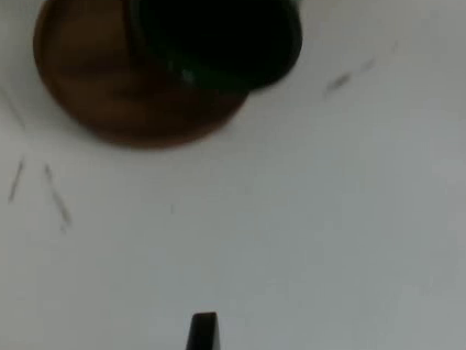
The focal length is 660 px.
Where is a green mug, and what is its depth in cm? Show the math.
Pixel: (228, 37)
Opposite edges: (139, 37), (301, 37)
Size in the image = 301 - 139 = 162 px
Physical size ≈ 9.1 cm
Distance from the camera = focal length · physical size / size in the image = 660 · 9.1 / 162 = 37.1 cm
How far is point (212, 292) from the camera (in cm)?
38.6
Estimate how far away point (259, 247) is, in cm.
39.9
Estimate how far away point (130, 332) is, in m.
0.372
